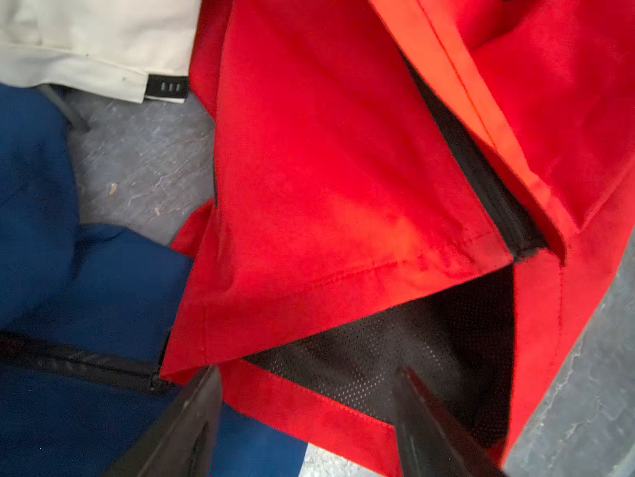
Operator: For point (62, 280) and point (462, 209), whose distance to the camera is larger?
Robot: Point (62, 280).
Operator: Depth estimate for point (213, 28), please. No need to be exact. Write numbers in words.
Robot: Eight inches.
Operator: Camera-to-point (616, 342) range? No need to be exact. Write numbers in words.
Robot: Eleven inches.
